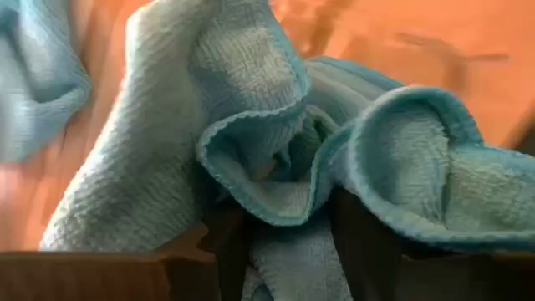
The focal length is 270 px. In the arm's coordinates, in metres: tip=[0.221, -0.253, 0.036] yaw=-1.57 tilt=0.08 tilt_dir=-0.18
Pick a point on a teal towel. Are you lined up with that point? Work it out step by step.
Teal towel: pixel (276, 159)
Where the gripper would land: (294, 200)
Offset right in the picture ≈ -0.008 m
Offset up in the picture ≈ 0.021 m
Picture right, in the arm's axes = (cos(yaw), sin(yaw)) = (cos(-1.57), sin(-1.57)) = (0.001, -1.000)
Picture up, in the arm's axes = (-sin(yaw), cos(yaw)) = (1.000, 0.001)
Move = offset right · picture right + offset up · picture up = -0.008 · (0.001, -1.000) + 0.021 · (1.000, 0.001) = (0.021, 0.008) m
Target = tip + move = (0.221, -0.253) + (0.021, 0.008) = (0.242, -0.245) m
Length of the move = √(0.021² + 0.008²) = 0.022 m
Lined up (within 0.02 m)? 0.022 ≥ 0.02, so no
